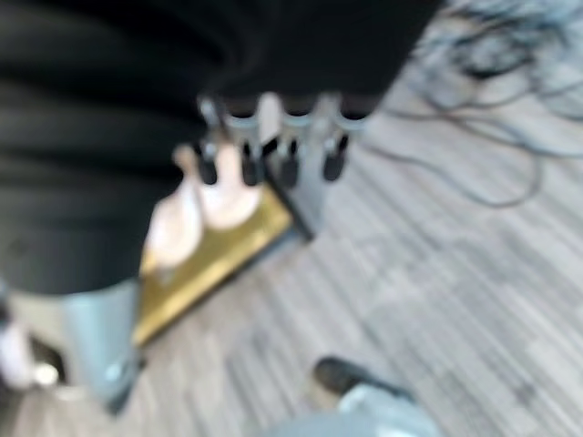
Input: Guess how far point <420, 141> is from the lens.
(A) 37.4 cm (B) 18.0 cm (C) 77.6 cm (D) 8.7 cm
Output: (C)
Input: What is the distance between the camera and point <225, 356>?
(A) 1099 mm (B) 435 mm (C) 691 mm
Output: (C)
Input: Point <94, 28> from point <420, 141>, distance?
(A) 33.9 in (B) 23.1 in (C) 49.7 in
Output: (A)
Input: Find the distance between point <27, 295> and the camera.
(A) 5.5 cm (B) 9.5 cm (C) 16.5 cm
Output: (B)
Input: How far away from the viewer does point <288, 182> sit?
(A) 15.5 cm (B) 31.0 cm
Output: (A)
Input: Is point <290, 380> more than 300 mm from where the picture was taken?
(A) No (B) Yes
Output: (B)
